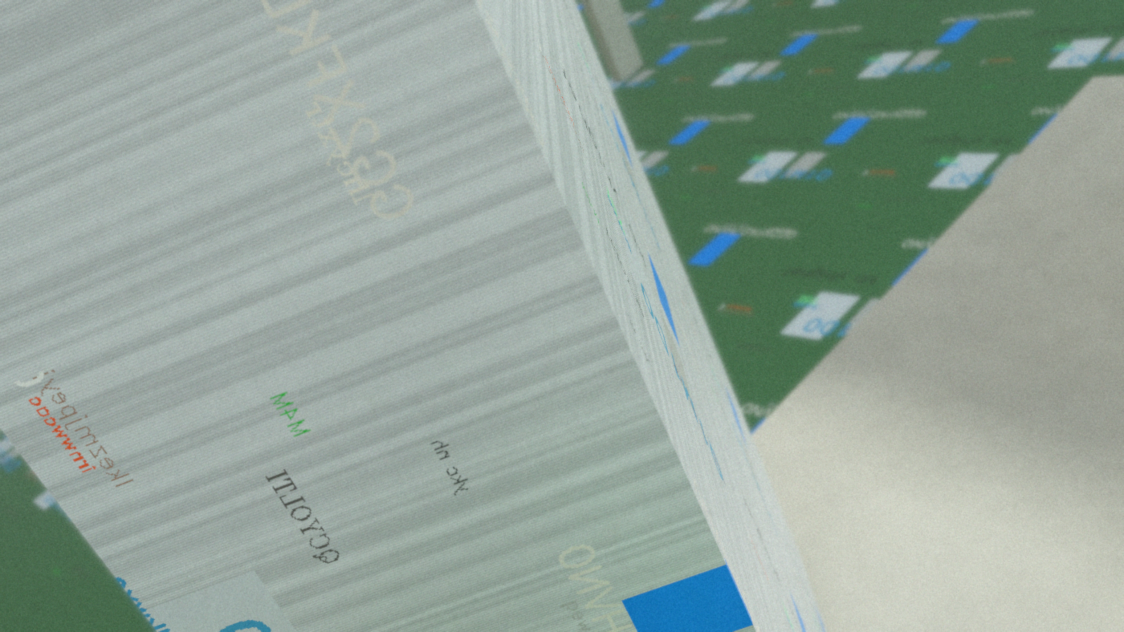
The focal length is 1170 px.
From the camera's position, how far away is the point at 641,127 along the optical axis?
100.16 inches

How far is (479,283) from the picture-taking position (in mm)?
103

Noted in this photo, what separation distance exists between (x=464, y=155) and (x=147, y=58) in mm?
26

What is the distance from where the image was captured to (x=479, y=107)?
0.313 feet

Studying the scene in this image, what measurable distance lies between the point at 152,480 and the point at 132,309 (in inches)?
0.72

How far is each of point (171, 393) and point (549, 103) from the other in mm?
47

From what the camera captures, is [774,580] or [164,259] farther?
[774,580]

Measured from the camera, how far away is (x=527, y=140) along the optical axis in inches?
3.81

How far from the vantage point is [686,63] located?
2.79 m

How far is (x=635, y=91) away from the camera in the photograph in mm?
2770

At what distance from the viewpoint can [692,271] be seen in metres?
1.88

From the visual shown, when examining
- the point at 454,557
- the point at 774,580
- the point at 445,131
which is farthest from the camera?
the point at 774,580

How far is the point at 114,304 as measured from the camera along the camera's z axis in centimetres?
10.2

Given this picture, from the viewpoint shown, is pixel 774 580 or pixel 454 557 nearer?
pixel 454 557

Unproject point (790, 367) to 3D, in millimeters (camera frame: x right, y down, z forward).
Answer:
(302, 68, 1544)

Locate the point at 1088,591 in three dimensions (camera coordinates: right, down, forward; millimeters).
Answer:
(139, 73, 308)

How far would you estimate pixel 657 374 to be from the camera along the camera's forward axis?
124mm

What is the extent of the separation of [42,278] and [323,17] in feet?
0.11

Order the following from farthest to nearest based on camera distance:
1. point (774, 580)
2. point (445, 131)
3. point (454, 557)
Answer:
point (774, 580) > point (454, 557) > point (445, 131)

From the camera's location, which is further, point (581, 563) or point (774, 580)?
point (774, 580)

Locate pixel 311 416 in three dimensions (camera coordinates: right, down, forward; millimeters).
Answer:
(-23, 9, 108)

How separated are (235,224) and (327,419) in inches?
0.81
